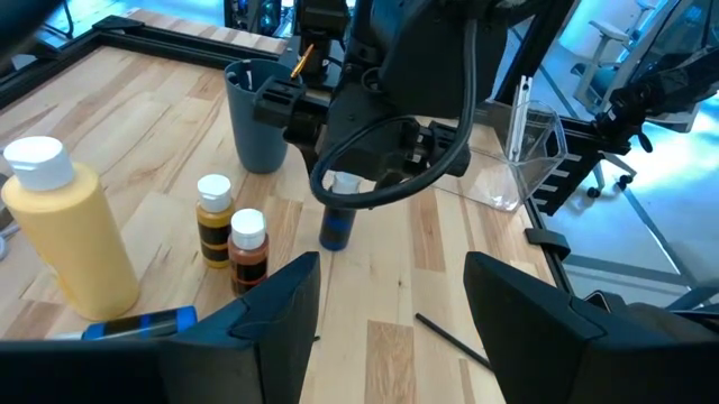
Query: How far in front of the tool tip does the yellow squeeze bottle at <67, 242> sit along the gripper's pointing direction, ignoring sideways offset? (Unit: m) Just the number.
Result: 0.118
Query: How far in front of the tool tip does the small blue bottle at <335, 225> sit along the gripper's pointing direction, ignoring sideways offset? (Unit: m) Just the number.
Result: 0.253
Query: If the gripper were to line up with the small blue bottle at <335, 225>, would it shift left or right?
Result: left
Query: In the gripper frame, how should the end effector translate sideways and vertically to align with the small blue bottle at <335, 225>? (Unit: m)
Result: left by 0.039 and down by 0.093
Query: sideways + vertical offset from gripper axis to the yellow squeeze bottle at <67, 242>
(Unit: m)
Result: left by 0.205 and down by 0.049
